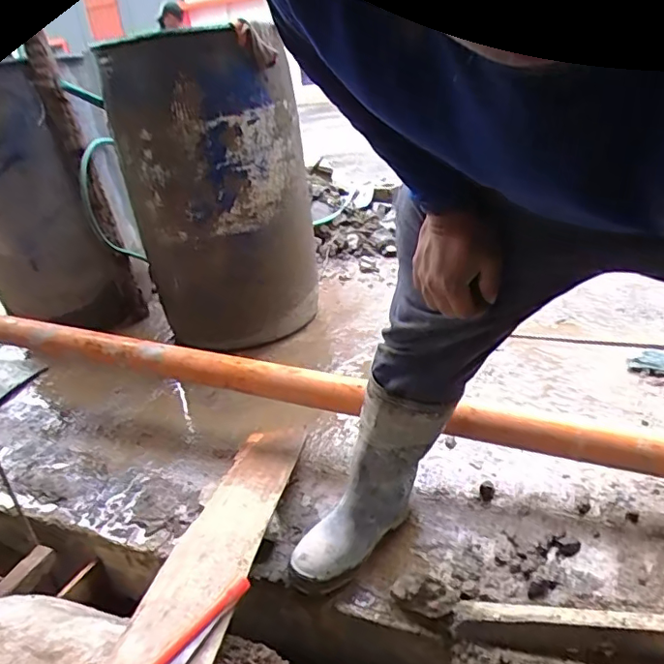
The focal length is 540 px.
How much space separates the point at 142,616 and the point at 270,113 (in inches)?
51.06

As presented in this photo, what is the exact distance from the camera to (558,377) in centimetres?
139.2

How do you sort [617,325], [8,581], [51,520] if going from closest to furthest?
[8,581]
[51,520]
[617,325]

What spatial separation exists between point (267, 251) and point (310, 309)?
0.934ft

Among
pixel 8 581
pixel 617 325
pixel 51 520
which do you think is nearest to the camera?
pixel 8 581

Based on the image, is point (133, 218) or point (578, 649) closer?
point (578, 649)

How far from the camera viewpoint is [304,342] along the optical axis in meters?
1.798

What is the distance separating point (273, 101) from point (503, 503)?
1.220m

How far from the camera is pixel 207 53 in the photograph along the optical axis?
4.657 ft

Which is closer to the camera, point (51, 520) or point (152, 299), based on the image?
point (51, 520)

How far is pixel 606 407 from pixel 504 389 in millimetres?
235

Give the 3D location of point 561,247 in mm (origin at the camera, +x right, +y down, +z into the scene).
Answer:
(238, -88, 562)

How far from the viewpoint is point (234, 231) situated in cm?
162.2

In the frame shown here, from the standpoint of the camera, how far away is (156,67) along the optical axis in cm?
141.2

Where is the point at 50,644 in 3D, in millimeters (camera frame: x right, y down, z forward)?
(-406, 451, 786)

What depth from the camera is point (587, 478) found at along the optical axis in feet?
3.569

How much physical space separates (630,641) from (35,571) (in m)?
1.042

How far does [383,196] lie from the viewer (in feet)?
9.276

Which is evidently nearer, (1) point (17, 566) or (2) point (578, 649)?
(2) point (578, 649)

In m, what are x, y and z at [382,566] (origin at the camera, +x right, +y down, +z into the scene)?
(0.091, 0.420, 0.973)

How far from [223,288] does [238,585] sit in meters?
1.058

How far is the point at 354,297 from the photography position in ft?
6.872

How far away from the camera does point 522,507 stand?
1.048m
